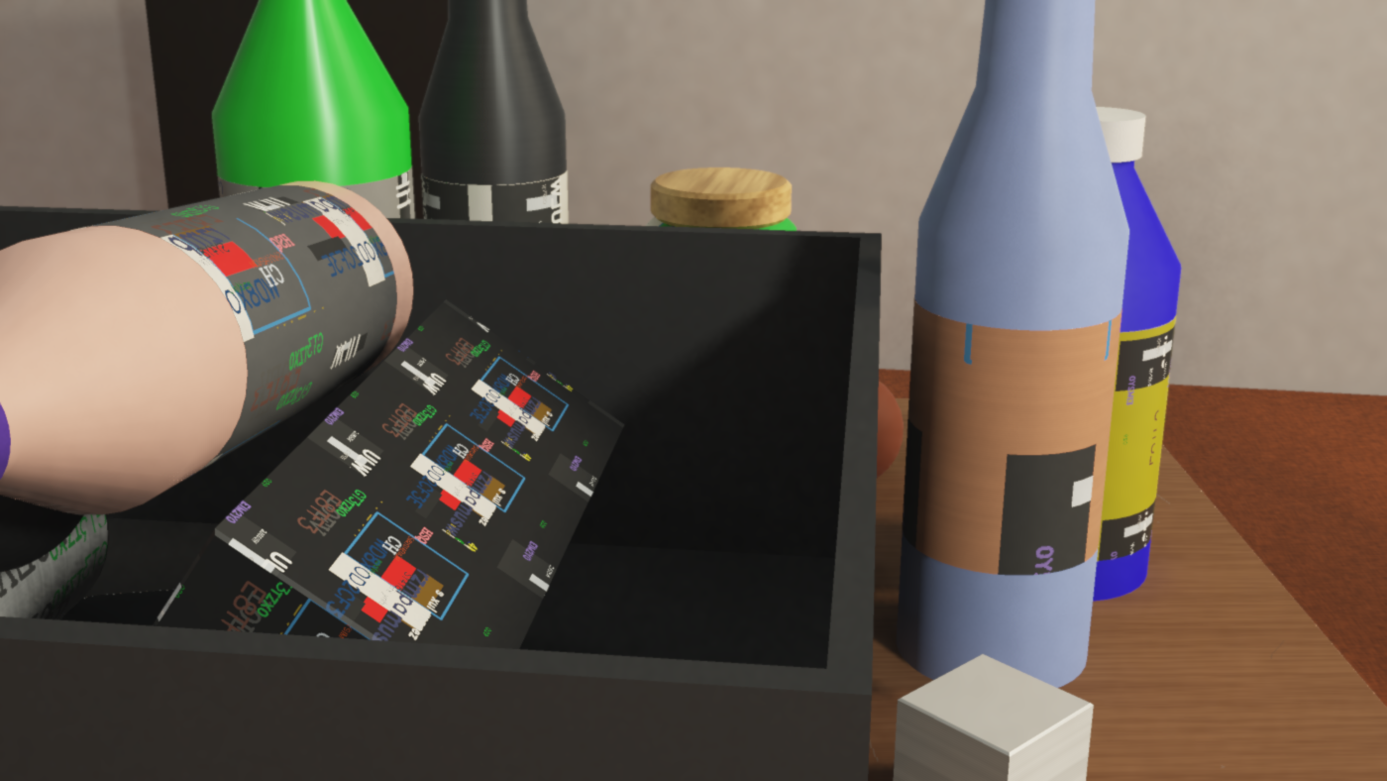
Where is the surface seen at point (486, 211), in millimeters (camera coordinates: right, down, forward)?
(-83, -72, 609)

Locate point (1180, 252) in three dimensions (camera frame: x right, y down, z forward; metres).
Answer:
(1.068, -0.303, 3.334)

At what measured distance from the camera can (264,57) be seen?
52.7 cm

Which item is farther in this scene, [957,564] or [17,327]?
[957,564]

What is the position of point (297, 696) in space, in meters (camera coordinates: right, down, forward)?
(-0.062, 0.048, 0.240)

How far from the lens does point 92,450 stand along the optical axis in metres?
0.314

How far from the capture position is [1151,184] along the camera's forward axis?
10.816 ft

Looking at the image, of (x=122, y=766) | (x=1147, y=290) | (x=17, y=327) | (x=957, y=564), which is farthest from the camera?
(x=1147, y=290)

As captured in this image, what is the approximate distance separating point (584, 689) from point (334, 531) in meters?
0.110

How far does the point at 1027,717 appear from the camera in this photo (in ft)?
1.250

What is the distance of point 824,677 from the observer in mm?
232

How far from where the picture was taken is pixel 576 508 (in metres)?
0.400

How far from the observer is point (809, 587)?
1.706 feet

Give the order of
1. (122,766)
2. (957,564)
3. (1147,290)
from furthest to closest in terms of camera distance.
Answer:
(1147,290) → (957,564) → (122,766)

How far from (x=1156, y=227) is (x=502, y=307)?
0.220m

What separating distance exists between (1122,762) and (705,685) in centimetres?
23.5

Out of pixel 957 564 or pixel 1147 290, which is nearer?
pixel 957 564

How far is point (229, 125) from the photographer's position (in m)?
0.530

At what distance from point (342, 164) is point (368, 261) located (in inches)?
4.24

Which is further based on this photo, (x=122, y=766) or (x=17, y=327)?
(x=17, y=327)

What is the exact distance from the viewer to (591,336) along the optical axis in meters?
0.525

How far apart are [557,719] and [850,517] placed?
7.8 cm

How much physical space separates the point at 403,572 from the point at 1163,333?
27.9 cm
